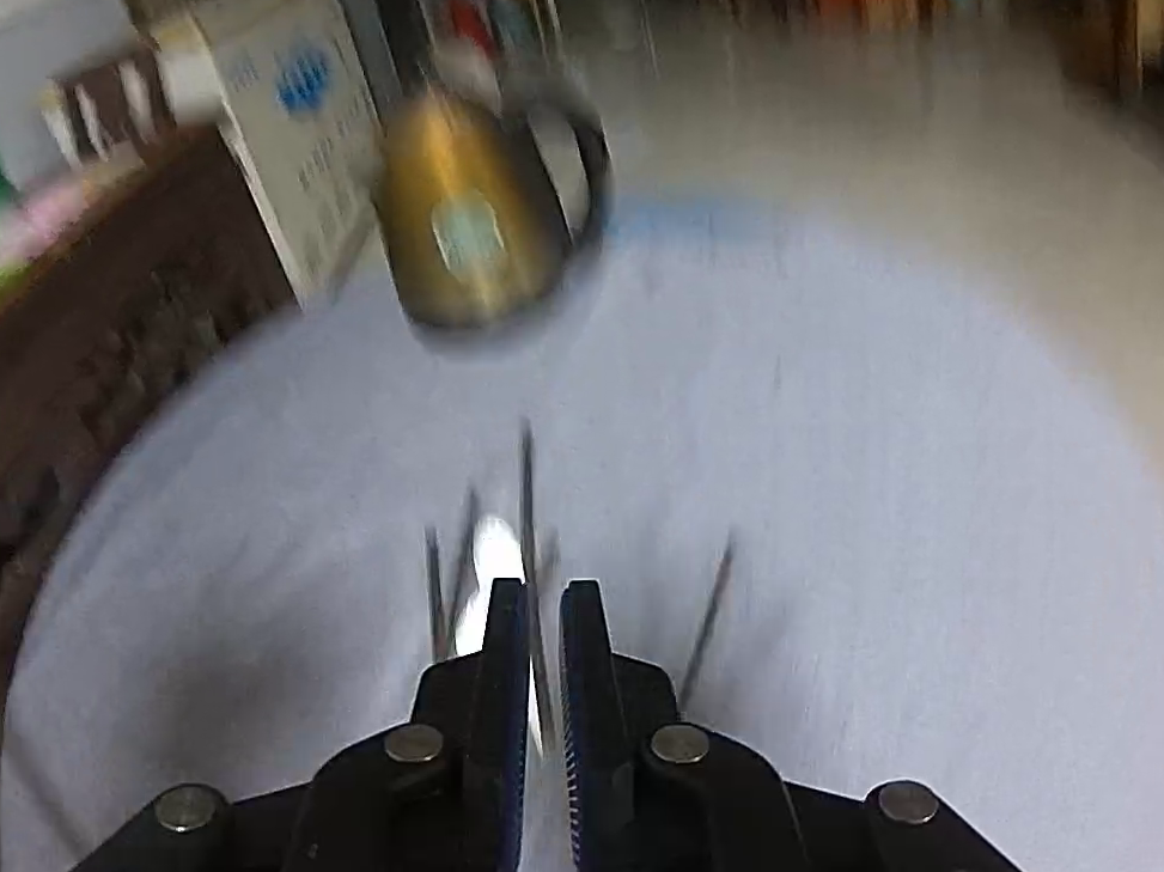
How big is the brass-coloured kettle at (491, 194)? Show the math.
Real size ≈ 18.1 cm
Endpoints: (476, 326), (501, 111)
Size in pixels = √((501 − 476)² + (326 − 111)²) = 216 px
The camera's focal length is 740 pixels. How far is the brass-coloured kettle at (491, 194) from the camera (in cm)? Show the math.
Depth = focal length × real size / size in pixels = 740 × 18.1 / 216 = 62.0 cm
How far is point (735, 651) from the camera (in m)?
0.374
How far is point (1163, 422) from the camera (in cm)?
107.1
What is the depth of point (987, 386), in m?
0.471
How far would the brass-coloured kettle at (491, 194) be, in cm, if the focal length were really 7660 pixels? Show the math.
Depth = focal length × real size / size in pixels = 7660 × 18.1 / 216 = 641.9 cm
